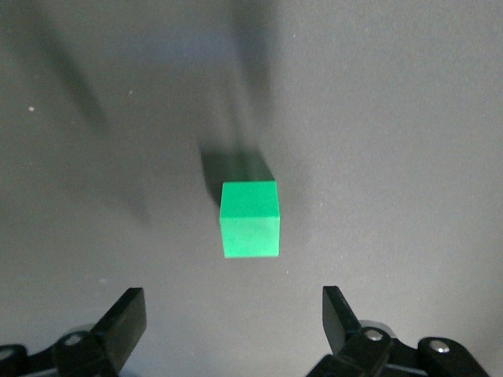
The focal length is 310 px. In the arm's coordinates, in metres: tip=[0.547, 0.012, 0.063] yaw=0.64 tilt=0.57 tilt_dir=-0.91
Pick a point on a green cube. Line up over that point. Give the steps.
Green cube: at (248, 204)
Spot straight below the gripper: (236, 253)
Offset right in the picture ≈ 0.008 m
Offset up in the picture ≈ 0.031 m
Picture right, in the arm's axes = (cos(yaw), sin(yaw)) = (cos(0.64), sin(0.64)) = (0.802, 0.597)
Picture up, in the arm's axes = (-sin(yaw), cos(yaw)) = (-0.597, 0.802)
Move = offset right × picture right + offset up × picture up = 0.008 × (0.802, 0.597) + 0.031 × (-0.597, 0.802) = (-0.012, 0.030) m
New position = tip + move = (0.547, 0.012) + (-0.012, 0.030) = (0.535, 0.042) m
Distance to move = √((-0.012)² + 0.030²) = 0.032 m
Lined up before moving (within 0.02 m)? 0.032 ≥ 0.02, so no
